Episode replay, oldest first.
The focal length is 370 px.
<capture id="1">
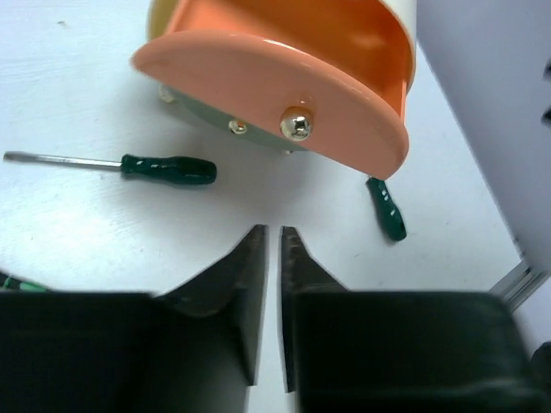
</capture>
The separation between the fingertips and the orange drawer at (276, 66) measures 107 mm.
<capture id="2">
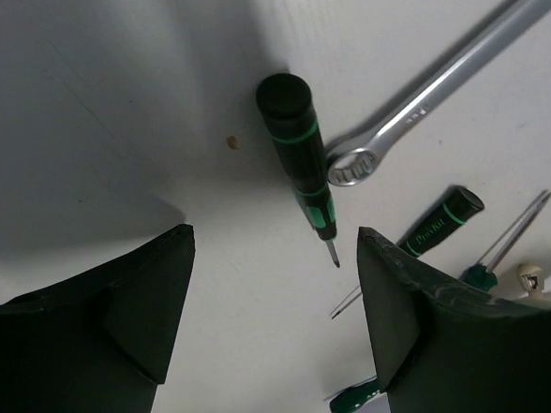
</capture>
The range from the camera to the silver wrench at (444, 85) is 141 mm.
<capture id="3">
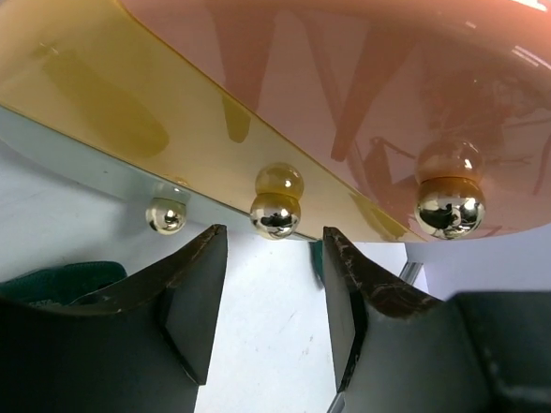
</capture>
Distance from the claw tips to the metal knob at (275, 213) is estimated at 16 mm.
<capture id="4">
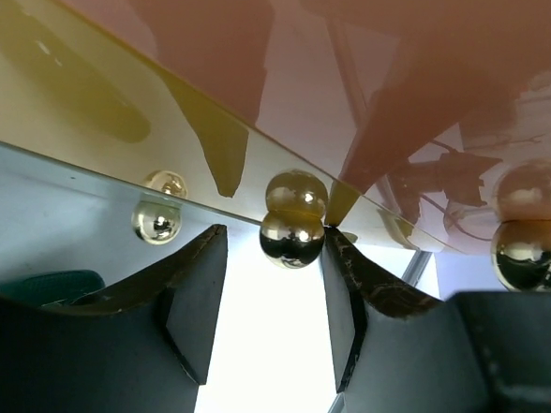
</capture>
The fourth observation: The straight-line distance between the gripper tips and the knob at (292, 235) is 22 mm.
